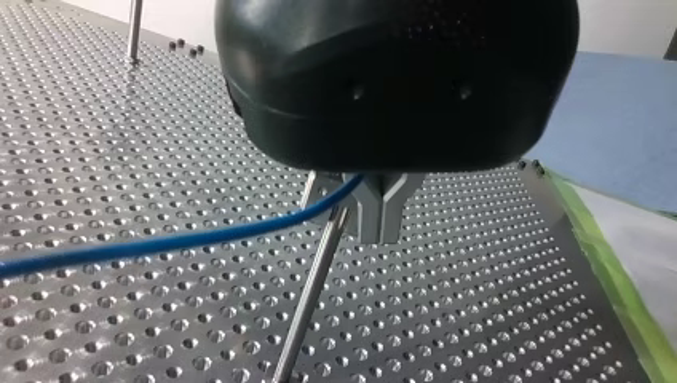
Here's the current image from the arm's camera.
[request] Length of the straight line joining the slim metal post near (313, 291) and pixel (23, 115)?
Options: 13.1 inches | 29.9 inches | 45.3 inches | 19.8 inches
[reply] 13.1 inches
[request] Find out if the slim metal post near (313, 291) is farther than 4 inches from the camera
Options: Yes | No
[reply] Yes
[request] Is pixel (323, 299) in excess of 7 inches from the lens?
Options: Yes | No
[reply] Yes
